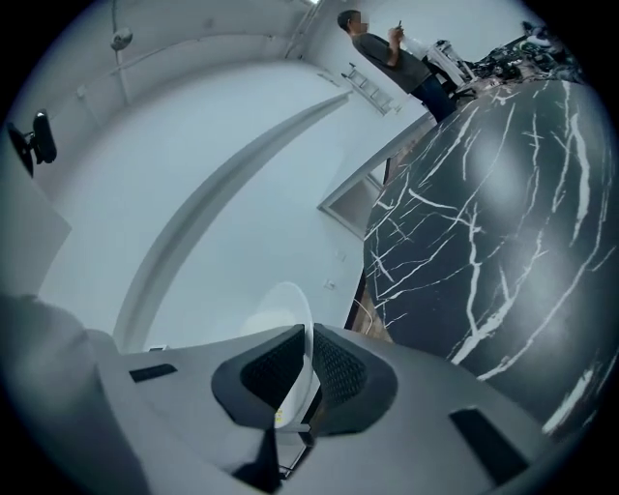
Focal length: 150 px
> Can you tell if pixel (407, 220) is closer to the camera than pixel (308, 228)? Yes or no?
yes
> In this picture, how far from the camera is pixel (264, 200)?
around 103 cm
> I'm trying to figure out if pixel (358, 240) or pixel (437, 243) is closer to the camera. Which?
pixel (437, 243)
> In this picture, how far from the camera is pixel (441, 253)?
around 19 cm
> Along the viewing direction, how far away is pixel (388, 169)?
around 204 cm
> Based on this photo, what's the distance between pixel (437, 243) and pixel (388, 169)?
around 247 cm
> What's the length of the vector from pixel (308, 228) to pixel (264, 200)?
around 39 cm
